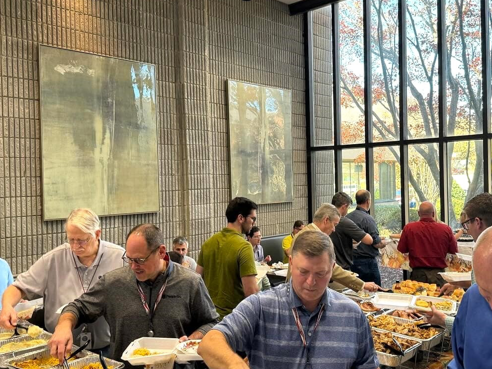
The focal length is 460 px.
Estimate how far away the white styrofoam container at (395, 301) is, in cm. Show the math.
Opposite edges: (371, 300), (412, 302)
Real span ≈ 35.0 cm
Span in the image = √((412 - 371)² + (302 - 300)²) = 41 px
Distance = focal length · real span / span in the image = 460 · 35.0 / 41 = 392.7 cm
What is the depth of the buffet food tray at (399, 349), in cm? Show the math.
Opposite edges: (371, 330), (422, 343)
Real span ≈ 31.4 cm
Span in the image = √((422 - 371)² + (343 - 330)²) = 53 px
Distance = focal length · real span / span in the image = 460 · 31.4 / 53 = 272.5 cm
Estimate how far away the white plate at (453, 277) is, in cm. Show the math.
Opposite edges: (441, 276), (472, 276)
Real span ≈ 29.4 cm
Span in the image = 472 - 441 = 31 px
Distance = focal length · real span / span in the image = 460 · 29.4 / 31 = 436.3 cm
